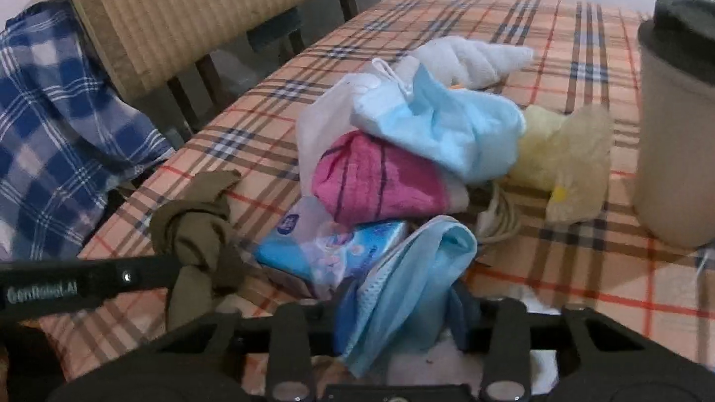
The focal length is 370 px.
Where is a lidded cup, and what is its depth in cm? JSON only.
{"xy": [708, 126], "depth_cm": 10.8}
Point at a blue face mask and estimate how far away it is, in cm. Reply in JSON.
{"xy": [416, 285], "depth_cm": 11.9}
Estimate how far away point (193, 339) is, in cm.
7.2
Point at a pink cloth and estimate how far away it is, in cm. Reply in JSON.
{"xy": [376, 186], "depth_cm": 17.3}
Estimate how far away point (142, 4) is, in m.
0.528
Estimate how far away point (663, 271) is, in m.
0.158
